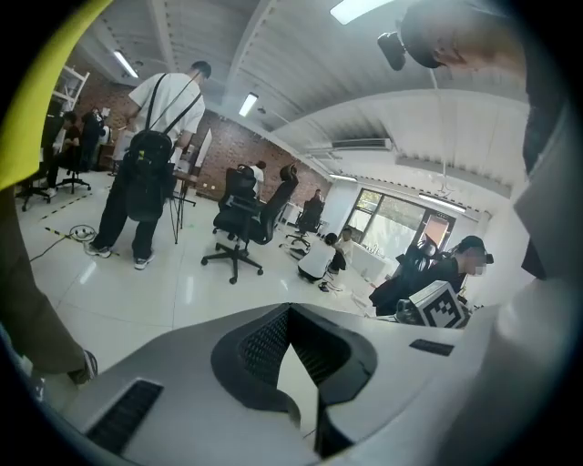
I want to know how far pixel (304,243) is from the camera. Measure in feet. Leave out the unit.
11.3
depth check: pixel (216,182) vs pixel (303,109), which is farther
pixel (216,182)
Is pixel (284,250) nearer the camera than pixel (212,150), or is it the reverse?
pixel (284,250)
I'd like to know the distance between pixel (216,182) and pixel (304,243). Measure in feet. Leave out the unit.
10.3
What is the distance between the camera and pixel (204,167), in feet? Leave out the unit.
11.1
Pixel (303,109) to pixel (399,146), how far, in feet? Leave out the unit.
7.2
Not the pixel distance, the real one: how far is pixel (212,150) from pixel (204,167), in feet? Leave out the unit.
1.7
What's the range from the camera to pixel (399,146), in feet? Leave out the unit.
7.1
